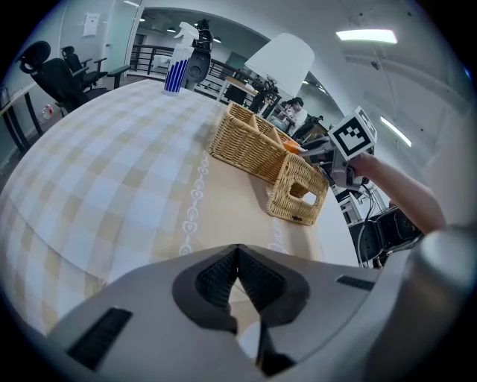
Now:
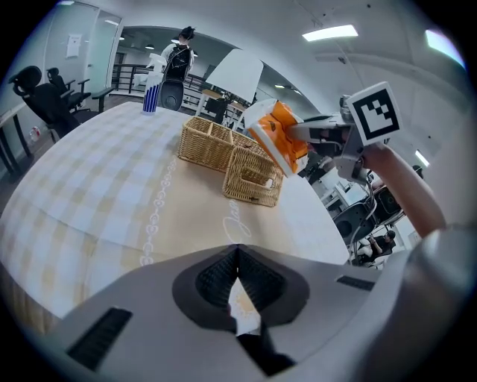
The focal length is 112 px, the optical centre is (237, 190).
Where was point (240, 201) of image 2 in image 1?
[282, 220]
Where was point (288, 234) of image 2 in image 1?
[321, 257]
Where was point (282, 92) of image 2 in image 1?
[305, 88]
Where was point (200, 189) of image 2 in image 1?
[240, 203]
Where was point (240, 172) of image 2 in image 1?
[289, 186]
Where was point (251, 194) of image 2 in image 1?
[295, 212]
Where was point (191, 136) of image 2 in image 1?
[235, 130]
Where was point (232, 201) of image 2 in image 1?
[275, 221]
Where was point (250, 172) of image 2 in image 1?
[298, 187]
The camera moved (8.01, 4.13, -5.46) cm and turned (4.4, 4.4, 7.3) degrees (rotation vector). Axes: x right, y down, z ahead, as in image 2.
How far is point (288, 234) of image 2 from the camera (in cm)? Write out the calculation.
Same point in image 1: (321, 257)
Lens distortion: too large to triangulate
Estimated depth ≈ 28.8 cm
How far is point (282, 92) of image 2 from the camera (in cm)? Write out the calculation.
Same point in image 1: (305, 88)
Lens distortion: too large to triangulate
Estimated depth ≈ 357.5 cm
